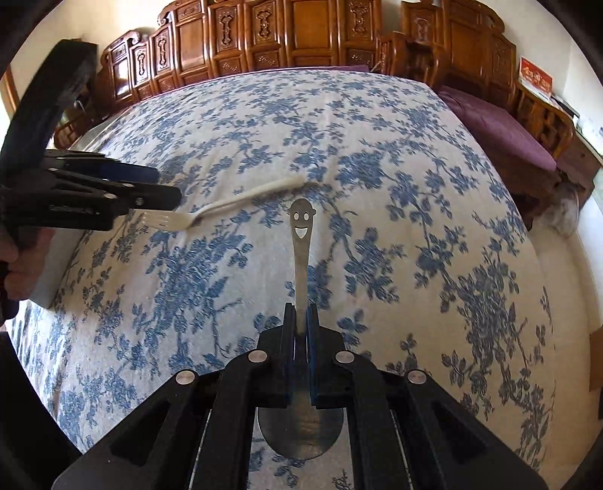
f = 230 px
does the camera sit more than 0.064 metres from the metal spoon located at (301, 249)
Yes.
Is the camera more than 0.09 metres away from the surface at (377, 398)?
No.
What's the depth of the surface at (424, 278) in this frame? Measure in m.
0.147 metres.
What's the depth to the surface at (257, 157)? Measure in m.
0.239 metres.
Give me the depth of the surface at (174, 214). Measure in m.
0.199 metres.
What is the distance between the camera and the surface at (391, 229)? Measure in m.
0.172 metres.
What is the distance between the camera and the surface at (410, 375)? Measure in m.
0.065 metres.
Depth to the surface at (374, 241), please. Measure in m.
0.167 metres.
